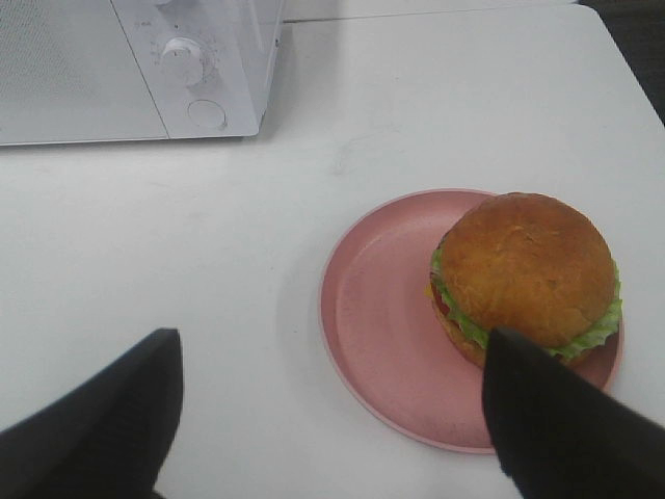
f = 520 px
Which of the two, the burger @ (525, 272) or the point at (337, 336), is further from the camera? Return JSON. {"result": "point at (337, 336)"}
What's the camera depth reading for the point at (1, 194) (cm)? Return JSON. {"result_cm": 52.4}
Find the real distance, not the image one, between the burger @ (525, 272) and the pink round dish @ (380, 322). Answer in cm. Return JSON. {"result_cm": 12.3}
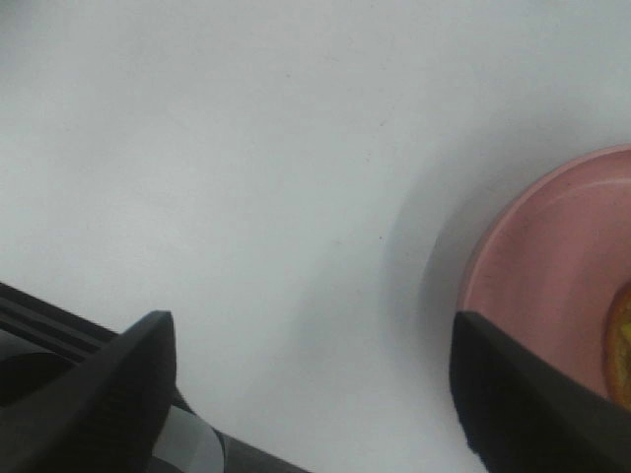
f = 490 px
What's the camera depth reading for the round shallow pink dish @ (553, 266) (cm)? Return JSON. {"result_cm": 27.1}
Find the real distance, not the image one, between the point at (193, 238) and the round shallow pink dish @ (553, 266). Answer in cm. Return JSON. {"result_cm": 19.7}
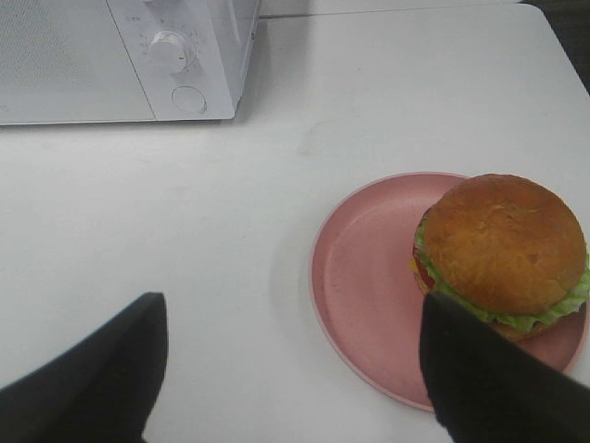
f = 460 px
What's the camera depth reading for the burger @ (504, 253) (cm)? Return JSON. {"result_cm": 29.4}
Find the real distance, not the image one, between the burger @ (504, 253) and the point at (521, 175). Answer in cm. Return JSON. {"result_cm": 19.5}
